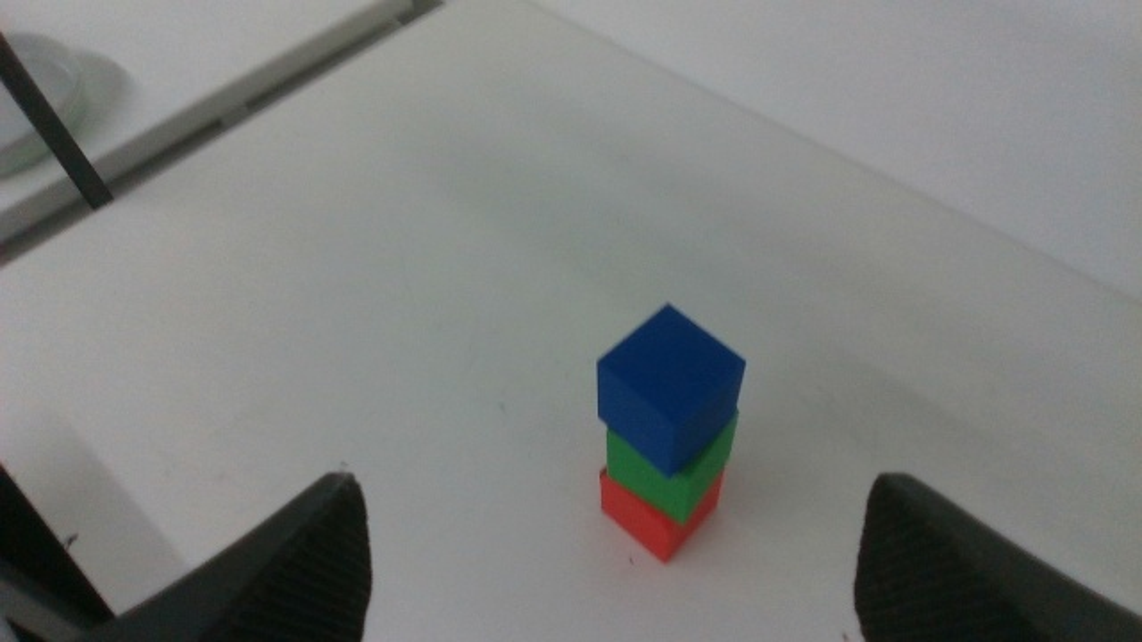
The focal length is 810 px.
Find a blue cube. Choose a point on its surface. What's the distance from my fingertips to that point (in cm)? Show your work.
Where the fingertips would meet: at (616, 534), depth ≈ 11.9 cm
Blue cube: at (671, 373), depth ≈ 36.9 cm
Forward = object depth − fingertip depth = 36.9 − 11.9 = 25.0 cm
Right of the fingertips ≈ 3.9 cm
Down from the fingertips ≈ -0.7 cm
Distance = √(forward² + right² + down²) = √(25.0² + 3.9² + (-0.7)²) = 25.3 cm
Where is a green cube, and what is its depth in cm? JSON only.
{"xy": [671, 493], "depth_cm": 40.7}
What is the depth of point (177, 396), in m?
0.546
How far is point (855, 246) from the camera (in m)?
0.599
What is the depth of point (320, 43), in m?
0.797
